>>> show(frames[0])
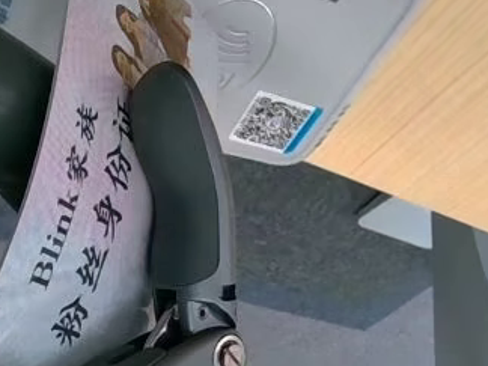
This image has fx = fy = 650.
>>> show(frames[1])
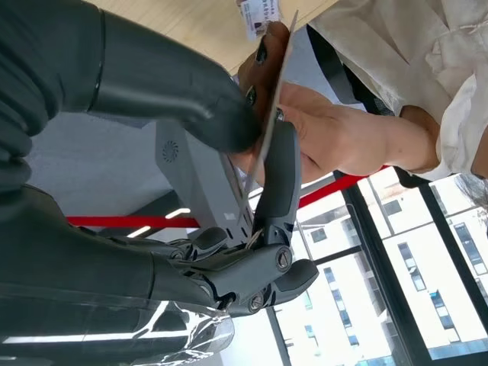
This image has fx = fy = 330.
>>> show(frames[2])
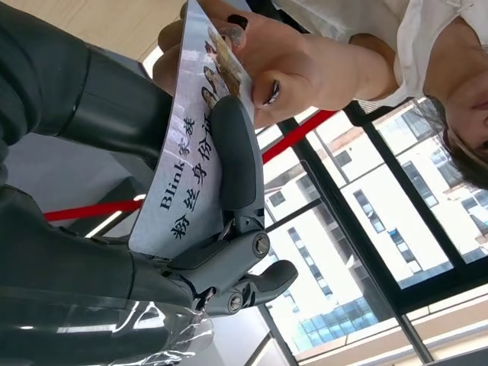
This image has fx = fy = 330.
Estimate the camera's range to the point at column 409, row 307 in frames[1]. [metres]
3.04 meters
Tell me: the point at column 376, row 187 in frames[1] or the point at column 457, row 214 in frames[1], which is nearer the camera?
The point at column 457, row 214 in frames[1]
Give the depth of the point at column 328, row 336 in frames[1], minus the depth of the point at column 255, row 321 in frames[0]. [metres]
1.64 meters
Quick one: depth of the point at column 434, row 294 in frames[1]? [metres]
2.98 meters
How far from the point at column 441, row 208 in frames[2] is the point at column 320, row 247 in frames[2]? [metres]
1.26 meters
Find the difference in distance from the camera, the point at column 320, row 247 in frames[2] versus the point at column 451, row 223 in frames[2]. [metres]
0.66 meters
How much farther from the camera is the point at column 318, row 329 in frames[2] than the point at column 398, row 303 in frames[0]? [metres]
1.77 meters
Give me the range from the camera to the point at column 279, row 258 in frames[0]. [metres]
1.67 meters
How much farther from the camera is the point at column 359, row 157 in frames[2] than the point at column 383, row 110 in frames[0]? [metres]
3.23 meters
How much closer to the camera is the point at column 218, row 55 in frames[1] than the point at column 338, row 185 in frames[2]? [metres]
3.00 meters
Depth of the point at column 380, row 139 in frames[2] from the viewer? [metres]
3.39 meters
